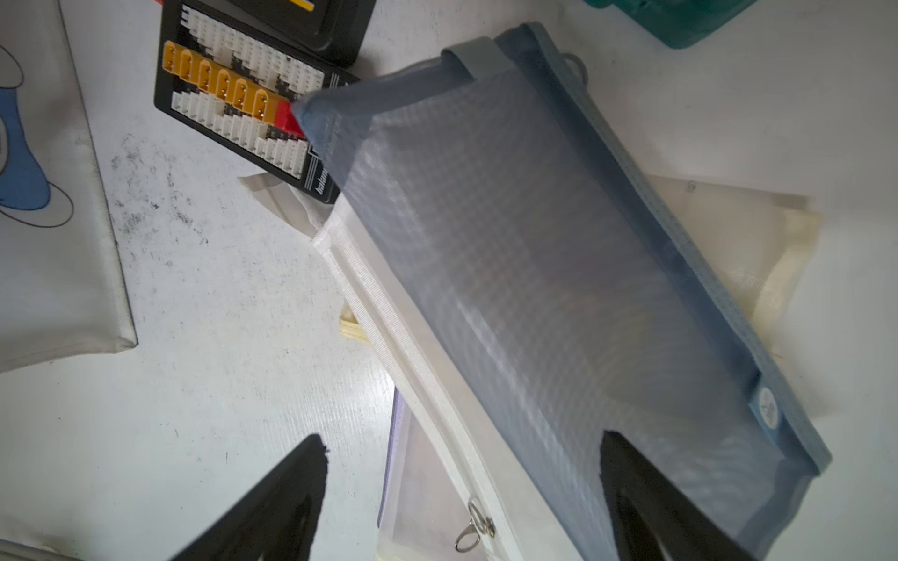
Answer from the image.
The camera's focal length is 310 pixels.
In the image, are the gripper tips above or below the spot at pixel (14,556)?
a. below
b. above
b
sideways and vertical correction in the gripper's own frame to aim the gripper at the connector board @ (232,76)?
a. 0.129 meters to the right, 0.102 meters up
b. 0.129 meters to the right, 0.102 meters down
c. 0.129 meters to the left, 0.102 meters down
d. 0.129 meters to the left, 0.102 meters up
d
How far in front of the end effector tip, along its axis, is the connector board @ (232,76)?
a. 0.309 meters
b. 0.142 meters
b
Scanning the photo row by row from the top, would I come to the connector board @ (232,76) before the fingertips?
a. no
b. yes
b
